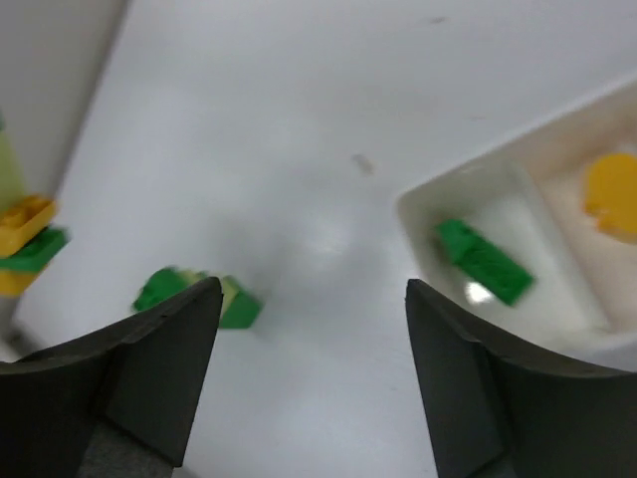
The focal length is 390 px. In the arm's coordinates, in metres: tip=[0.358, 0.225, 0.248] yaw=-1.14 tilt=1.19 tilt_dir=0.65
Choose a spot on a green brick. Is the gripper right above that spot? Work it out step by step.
Green brick: pixel (41, 249)
Going straight down, the gripper lands at: (447, 317)
Gap right in the image: about -0.156 m
Gap up in the image: about 0.027 m
Image right, in the arm's axes = (cos(yaw), sin(yaw)) = (cos(-1.14), sin(-1.14)) = (0.418, -0.909)
Image up, in the arm's axes = (-sin(yaw), cos(yaw)) = (0.909, 0.418)
Move = gap right * image right + gap up * image up = -0.156 * (0.418, -0.909) + 0.027 * (0.909, 0.418) = (-0.041, 0.153) m
Goal = tip + move = (0.358, 0.225) + (-0.041, 0.153) = (0.317, 0.378) m
Distance to move = sqrt((-0.041)^2 + 0.153^2) = 0.158 m
Lined up (within 0.02 m)? 0.158 >= 0.02, so no
